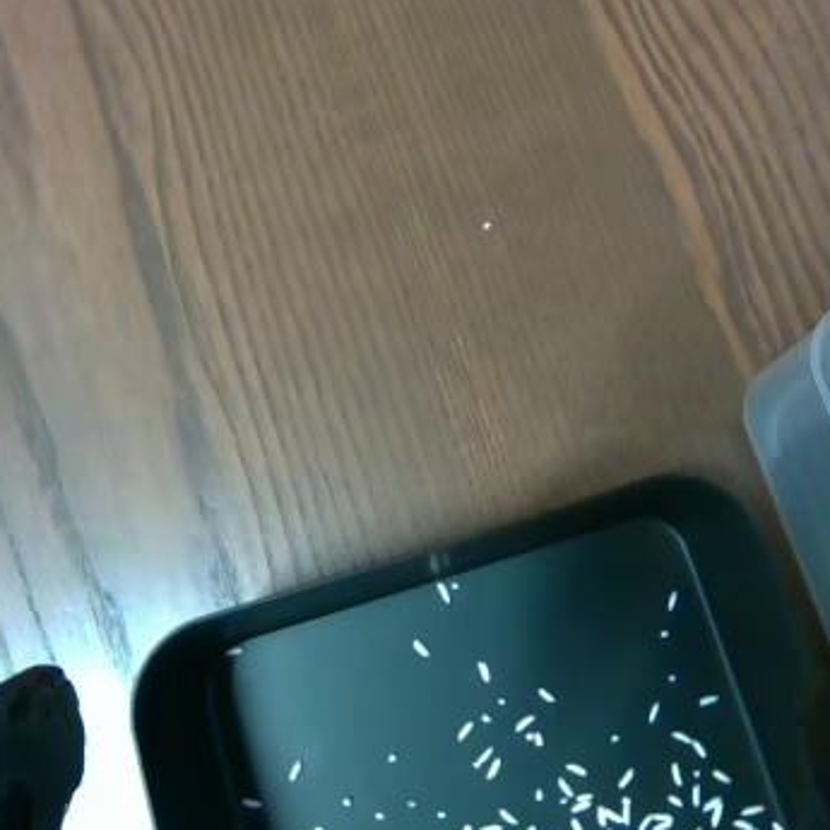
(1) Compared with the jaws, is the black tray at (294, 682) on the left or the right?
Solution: left
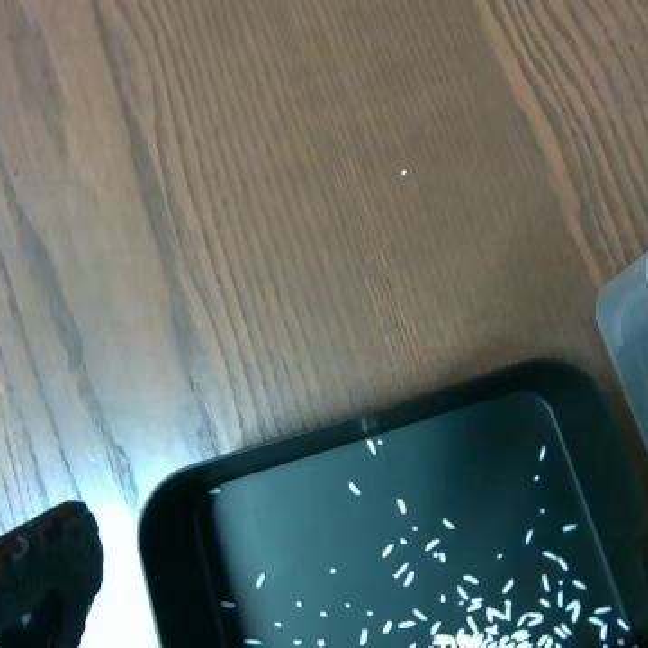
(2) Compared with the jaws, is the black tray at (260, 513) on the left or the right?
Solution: left
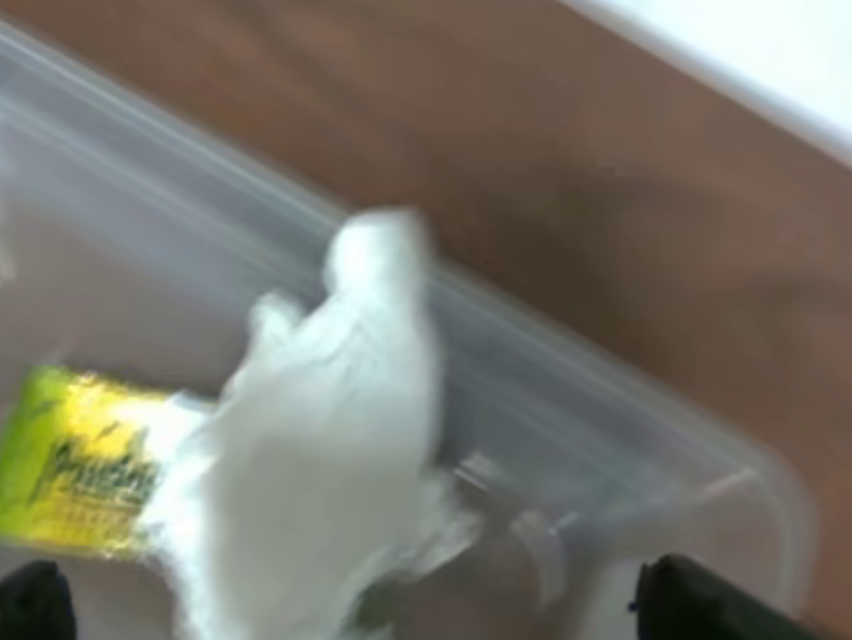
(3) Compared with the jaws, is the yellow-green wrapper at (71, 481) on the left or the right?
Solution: left
